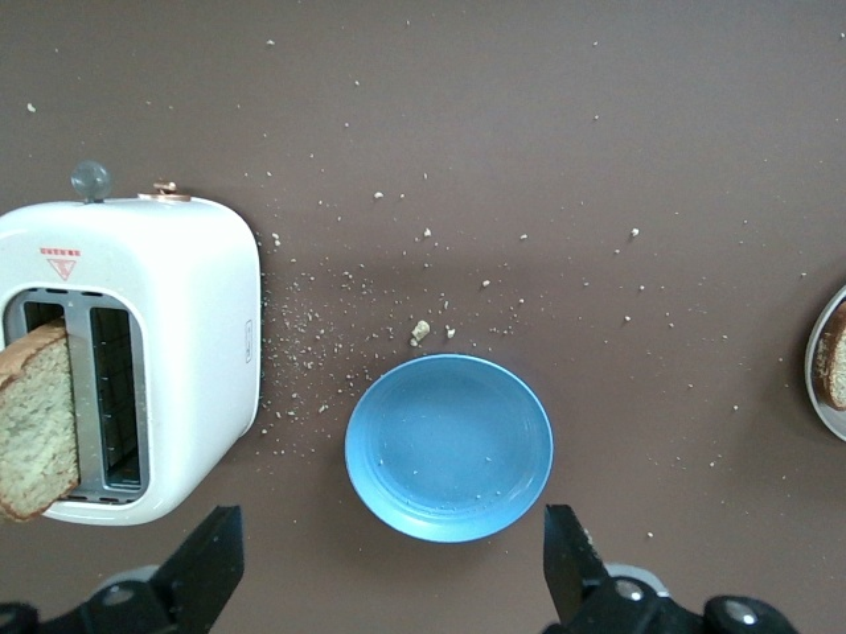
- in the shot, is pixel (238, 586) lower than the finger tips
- Yes.
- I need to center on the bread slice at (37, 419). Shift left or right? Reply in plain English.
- From what I can see, left.
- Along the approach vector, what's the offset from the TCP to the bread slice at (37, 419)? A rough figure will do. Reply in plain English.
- Approximately 15 cm.
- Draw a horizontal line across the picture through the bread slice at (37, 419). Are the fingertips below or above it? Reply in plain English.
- In the picture, the fingertips are below the bread slice at (37, 419).
